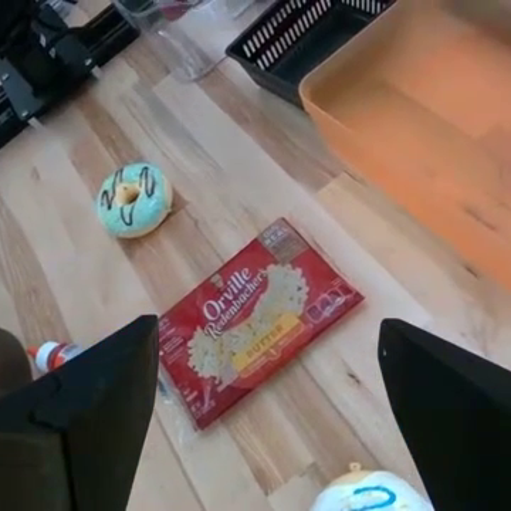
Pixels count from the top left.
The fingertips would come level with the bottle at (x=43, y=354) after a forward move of 0.264 m.
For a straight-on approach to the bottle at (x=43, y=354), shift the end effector 0.178 m to the left and 0.173 m down.
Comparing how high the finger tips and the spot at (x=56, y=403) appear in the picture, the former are higher.
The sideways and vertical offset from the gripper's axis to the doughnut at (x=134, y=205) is 0.103 m to the left and 0.056 m down.
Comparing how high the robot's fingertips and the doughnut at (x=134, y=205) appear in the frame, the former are lower.
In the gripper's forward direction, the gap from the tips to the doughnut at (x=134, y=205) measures 0.348 m.
